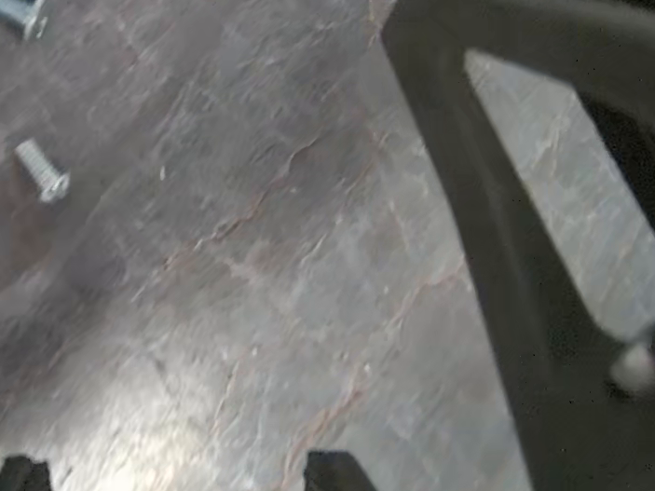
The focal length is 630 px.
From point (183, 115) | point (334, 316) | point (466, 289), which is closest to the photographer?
point (183, 115)

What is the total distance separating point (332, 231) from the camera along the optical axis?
17.3 cm

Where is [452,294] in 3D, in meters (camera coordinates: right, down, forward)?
(0.033, 0.012, 0.198)

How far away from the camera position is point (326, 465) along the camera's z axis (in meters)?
0.097

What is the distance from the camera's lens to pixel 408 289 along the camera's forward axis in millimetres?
189

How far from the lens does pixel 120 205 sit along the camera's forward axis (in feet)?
0.454

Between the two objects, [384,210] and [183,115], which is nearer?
[183,115]

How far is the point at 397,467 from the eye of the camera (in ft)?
0.620

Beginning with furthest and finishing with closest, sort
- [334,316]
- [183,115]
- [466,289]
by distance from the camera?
[466,289]
[334,316]
[183,115]

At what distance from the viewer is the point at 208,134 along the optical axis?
15.0 cm

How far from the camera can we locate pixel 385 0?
179 millimetres

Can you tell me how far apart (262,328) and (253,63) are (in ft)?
0.206

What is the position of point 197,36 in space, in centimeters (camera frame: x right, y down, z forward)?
(-3.2, -4.8, 14.6)

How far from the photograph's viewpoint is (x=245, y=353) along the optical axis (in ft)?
0.526

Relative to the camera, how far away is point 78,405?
136 mm

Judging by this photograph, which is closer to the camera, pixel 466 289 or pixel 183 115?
pixel 183 115

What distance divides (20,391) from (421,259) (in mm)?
113

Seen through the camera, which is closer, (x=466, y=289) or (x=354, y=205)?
(x=354, y=205)

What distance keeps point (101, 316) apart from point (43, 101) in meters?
0.048

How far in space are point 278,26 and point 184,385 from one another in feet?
0.287

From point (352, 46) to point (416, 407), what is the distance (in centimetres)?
9.5

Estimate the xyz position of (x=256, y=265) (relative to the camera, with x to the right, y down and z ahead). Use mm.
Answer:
(-19, 4, 161)

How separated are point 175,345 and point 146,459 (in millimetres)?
25
